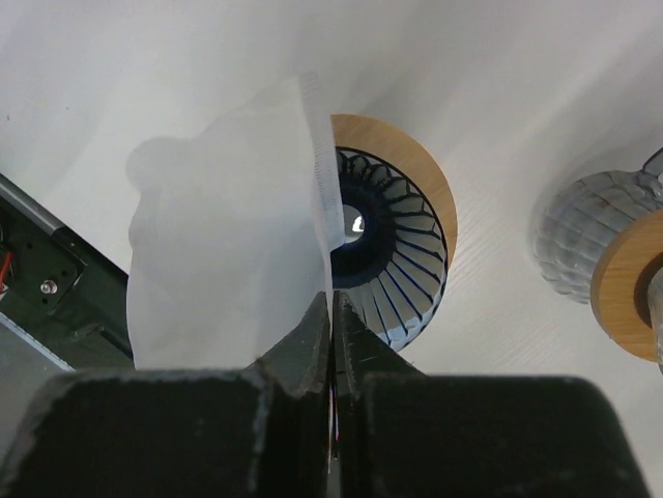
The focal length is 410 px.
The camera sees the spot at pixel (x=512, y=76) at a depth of 307 mm.
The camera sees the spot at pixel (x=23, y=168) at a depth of 367 mm.
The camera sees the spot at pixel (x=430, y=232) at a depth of 165 mm.
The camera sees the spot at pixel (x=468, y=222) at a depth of 343 mm.
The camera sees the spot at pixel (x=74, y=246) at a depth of 381 mm.
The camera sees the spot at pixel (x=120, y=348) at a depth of 409 mm.
